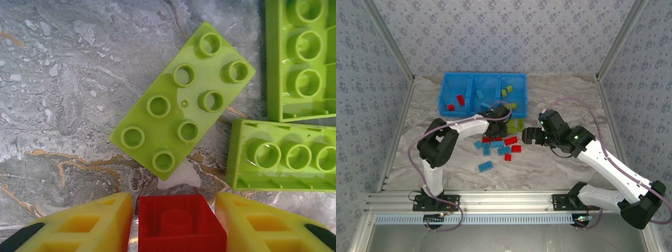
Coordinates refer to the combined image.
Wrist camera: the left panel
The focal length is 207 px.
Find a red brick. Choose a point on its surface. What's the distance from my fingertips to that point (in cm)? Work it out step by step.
Where the fingertips would meet: at (173, 203), depth ≈ 9.3 cm
Red brick: at (180, 226), depth ≈ 8.2 cm
Forward = object depth − fingertip depth = 8.2 − 9.3 = -1.1 cm
Right of the fingertips ≈ 0.3 cm
Down from the fingertips ≈ 0.5 cm
Straight-line distance = √(forward² + right² + down²) = √((-1.1)² + 0.3² + 0.5²) = 1.2 cm
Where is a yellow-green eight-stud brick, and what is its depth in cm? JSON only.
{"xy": [183, 123], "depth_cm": 8.5}
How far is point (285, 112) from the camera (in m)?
0.096
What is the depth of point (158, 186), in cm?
10.0
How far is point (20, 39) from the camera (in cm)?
8.3
